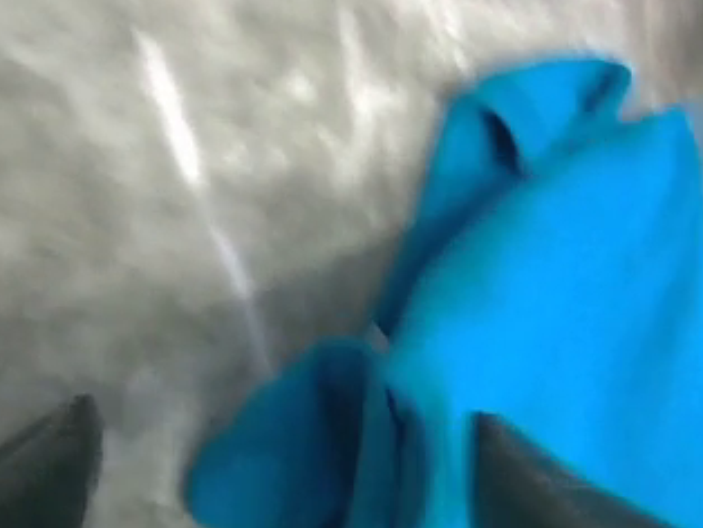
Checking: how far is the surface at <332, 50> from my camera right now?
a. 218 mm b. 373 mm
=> a. 218 mm
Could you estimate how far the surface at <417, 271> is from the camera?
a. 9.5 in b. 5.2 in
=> a. 9.5 in
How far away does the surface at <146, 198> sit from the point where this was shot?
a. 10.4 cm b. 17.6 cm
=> b. 17.6 cm
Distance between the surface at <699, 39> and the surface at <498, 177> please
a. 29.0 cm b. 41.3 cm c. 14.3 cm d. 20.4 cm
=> d. 20.4 cm
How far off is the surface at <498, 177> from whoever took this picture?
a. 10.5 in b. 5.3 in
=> a. 10.5 in
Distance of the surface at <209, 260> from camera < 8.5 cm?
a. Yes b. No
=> b. No
